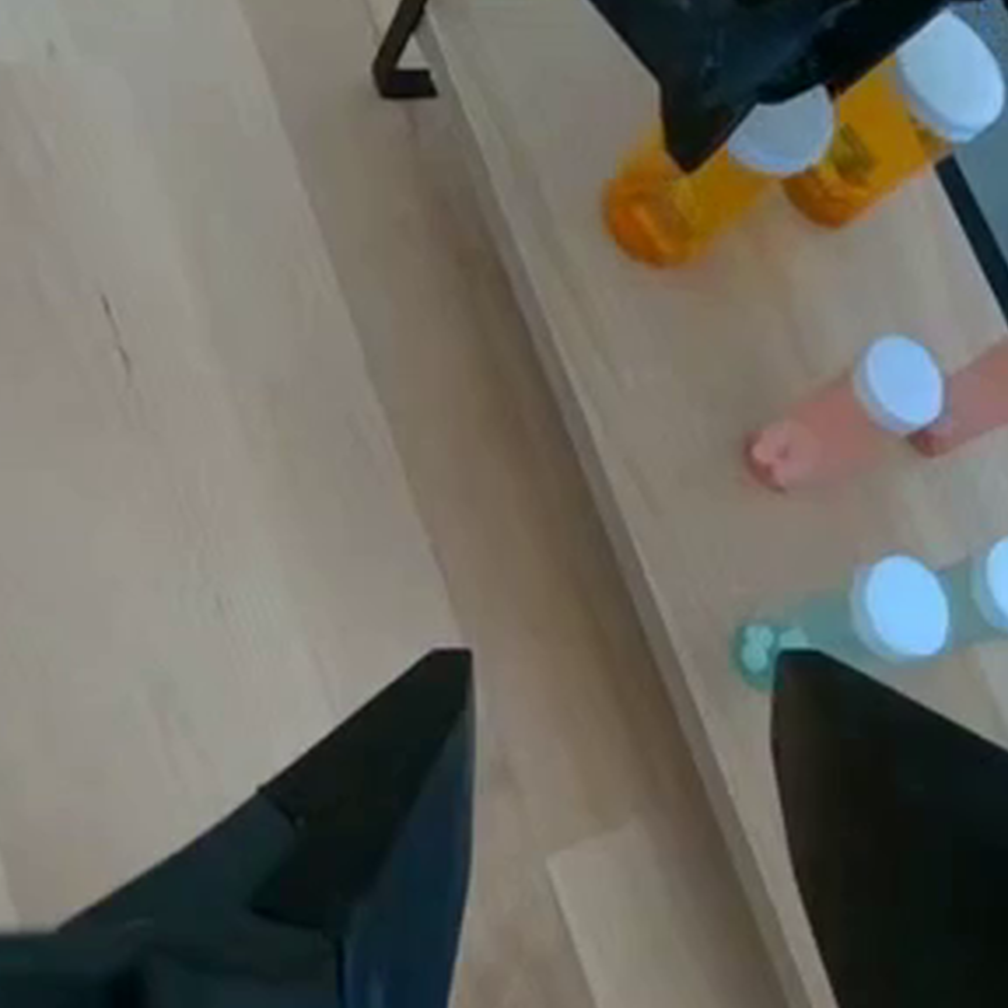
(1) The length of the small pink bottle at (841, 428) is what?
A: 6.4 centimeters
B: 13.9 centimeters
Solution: A: 6.4 centimeters
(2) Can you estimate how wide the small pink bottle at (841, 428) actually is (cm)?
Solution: 2.5 centimeters.
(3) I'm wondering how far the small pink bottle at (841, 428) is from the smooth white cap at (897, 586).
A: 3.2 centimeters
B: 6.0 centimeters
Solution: B: 6.0 centimeters
